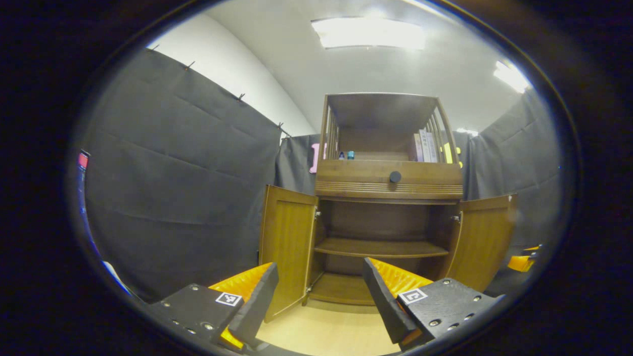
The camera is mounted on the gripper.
depth of the surface at (376, 276) approximately 9.5 centimetres
Guess how far the surface at (262, 286) is from the lens. approximately 8.2 centimetres
Depth reading at the surface at (407, 277)? approximately 8.1 centimetres
what is distance of the surface at (376, 279) to the camera approximately 9.1 centimetres
How far apart, point to point, are the surface at (407, 277) and the surface at (376, 276)? approximately 2.5 centimetres
So how far is the surface at (376, 279) from the surface at (262, 286)? approximately 8.2 centimetres
